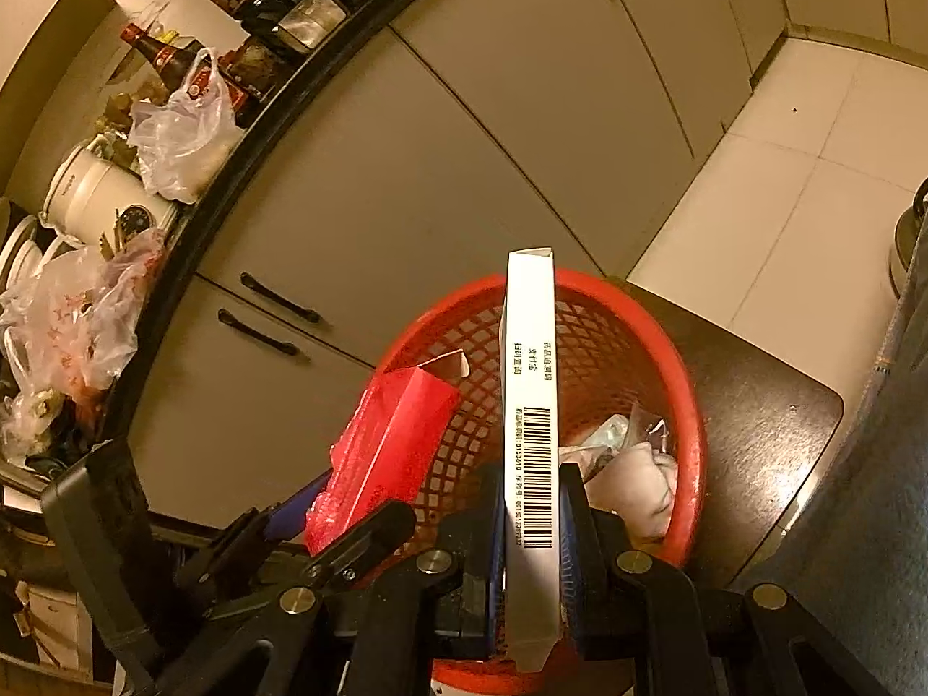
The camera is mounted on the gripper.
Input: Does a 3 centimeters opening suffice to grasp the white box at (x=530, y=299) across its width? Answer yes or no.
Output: Yes.
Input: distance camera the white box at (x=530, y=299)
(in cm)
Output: I'd estimate 12.5 centimeters.
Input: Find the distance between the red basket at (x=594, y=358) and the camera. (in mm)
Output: That's 267 millimeters.
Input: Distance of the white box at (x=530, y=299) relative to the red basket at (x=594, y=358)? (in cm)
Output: That's roughly 14.9 centimeters.
